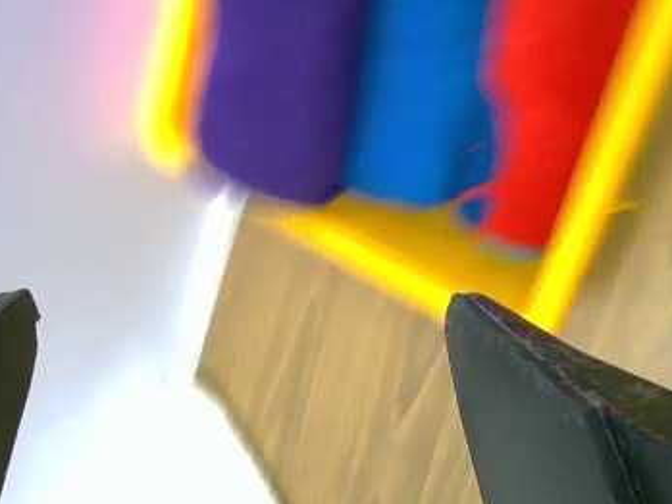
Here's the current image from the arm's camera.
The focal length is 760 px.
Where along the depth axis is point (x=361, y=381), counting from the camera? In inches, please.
Around 16.6in
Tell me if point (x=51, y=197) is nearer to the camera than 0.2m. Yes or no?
No
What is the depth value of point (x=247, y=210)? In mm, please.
Around 469mm
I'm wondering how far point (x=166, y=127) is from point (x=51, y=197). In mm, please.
Around 74mm
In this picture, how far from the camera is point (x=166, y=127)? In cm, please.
Around 40.8cm
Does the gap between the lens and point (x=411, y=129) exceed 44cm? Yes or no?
No
